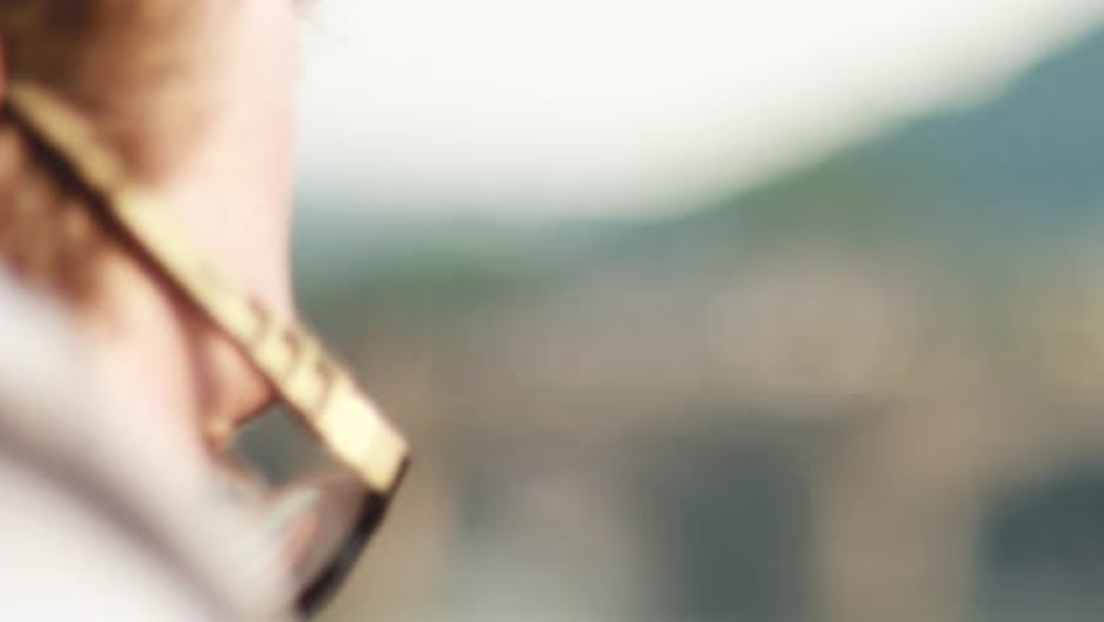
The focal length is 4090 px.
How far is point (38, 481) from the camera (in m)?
0.466
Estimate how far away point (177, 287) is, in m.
0.575
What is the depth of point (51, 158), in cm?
55.3
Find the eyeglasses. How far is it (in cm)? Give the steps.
Position in the image: (313, 389)
Endpoints: (30, 85), (363, 549)
Size in the image = √((363 - 30)² + (549 - 85)²) = 571 px
True size ≈ 9.1 cm
Depth = focal length · true size / size in the image = 4090 · 9.1 / 571 = 65.2 cm
